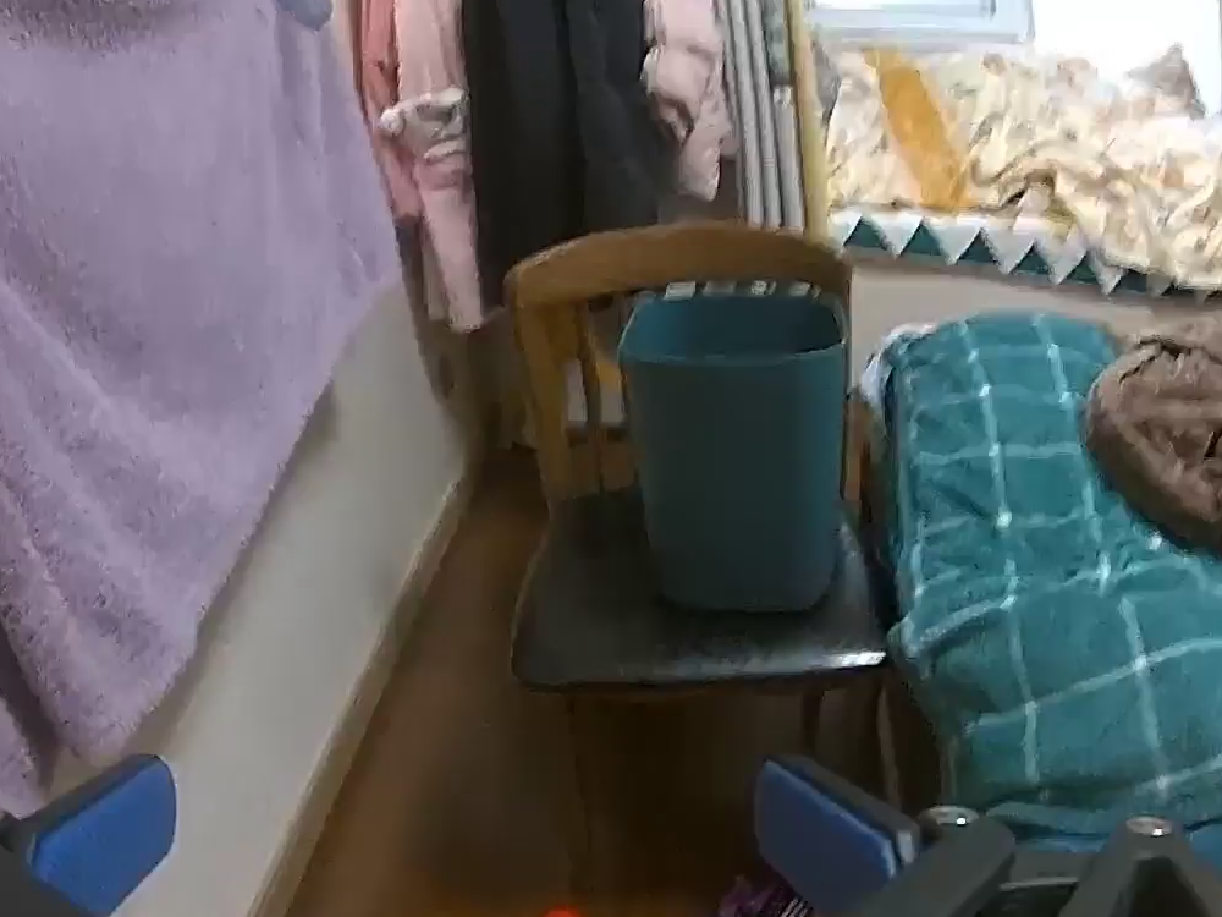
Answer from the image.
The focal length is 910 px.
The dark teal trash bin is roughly 8.1 inches across.
